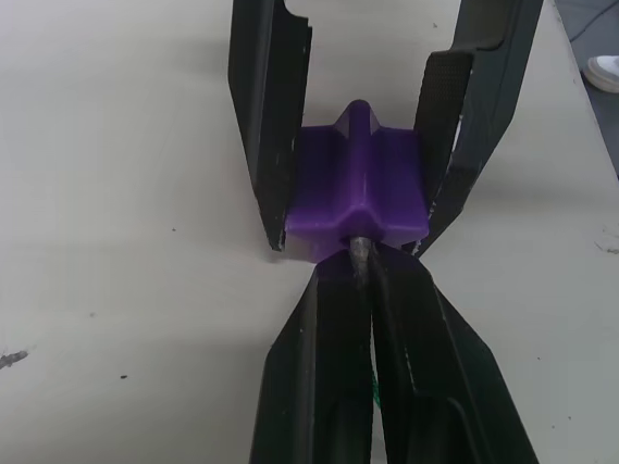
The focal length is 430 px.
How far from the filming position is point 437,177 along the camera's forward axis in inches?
3.49

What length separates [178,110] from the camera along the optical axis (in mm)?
131

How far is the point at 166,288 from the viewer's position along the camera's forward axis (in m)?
0.106

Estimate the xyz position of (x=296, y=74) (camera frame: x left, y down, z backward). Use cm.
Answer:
(0.2, -2.9, -7.8)

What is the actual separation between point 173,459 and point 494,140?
0.093 meters

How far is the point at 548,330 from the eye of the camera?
10.6 centimetres

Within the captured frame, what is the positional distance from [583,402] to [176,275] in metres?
0.102

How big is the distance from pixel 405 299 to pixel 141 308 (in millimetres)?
64

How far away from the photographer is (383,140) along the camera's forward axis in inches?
3.89

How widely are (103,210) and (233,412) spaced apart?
6.2 cm

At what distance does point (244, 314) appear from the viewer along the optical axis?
4.08 inches

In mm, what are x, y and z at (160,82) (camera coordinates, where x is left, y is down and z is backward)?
(47, -48, -136)

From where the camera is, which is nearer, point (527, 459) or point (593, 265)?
point (527, 459)

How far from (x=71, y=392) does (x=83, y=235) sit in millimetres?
38

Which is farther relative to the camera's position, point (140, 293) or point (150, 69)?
point (150, 69)

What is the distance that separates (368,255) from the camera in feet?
0.304

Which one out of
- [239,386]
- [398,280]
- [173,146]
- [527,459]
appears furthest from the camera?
[173,146]

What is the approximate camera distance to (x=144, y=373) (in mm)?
97

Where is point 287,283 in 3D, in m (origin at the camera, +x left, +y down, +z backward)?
(0.005, 0.013, -0.107)

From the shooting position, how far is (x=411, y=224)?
90 millimetres

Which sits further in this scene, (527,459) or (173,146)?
(173,146)

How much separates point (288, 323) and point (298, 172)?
0.121ft

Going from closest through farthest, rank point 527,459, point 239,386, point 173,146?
point 527,459
point 239,386
point 173,146
